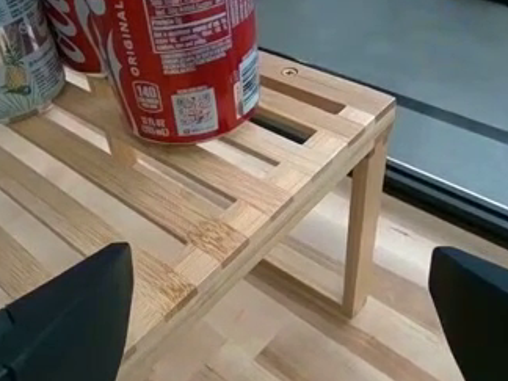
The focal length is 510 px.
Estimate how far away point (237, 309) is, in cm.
35.9
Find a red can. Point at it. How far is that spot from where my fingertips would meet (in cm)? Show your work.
Where the fingertips would meet: at (295, 263), depth: about 10.9 cm
Red can: at (174, 3), depth: about 17.5 cm
Forward = object depth - fingertip depth = 17.5 - 10.9 = 6.6 cm
Right of the fingertips: about -3.5 cm
Down from the fingertips: about -7.8 cm
Distance = sqrt(forward^2 + right^2 + down^2) = sqrt(6.6^2 + (-3.5)^2 + (-7.8)^2) = 10.8 cm
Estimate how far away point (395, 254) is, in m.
0.38
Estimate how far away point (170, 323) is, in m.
0.16
